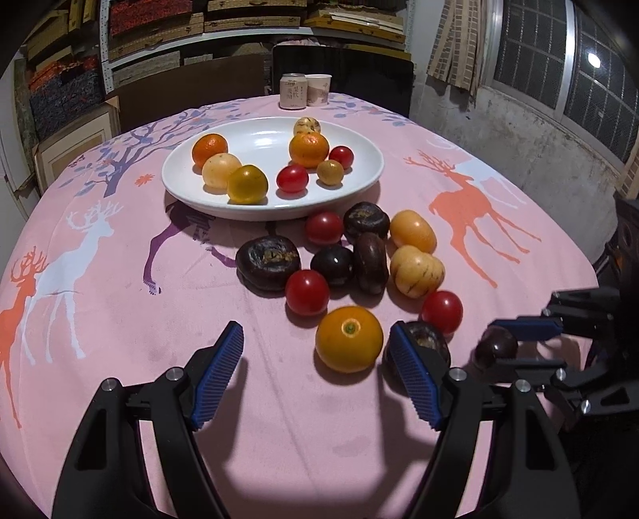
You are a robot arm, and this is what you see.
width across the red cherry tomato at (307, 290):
27mm
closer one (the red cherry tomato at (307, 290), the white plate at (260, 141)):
The red cherry tomato
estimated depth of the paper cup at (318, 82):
478mm
